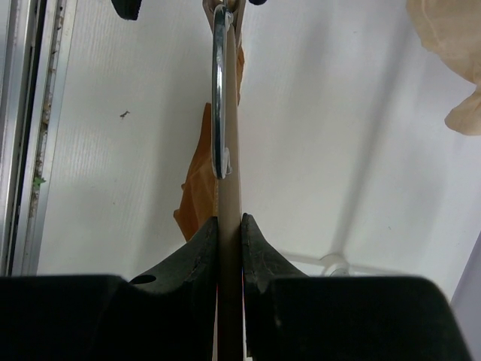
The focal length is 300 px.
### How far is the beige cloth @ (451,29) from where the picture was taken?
Its depth is about 23.1 centimeters.

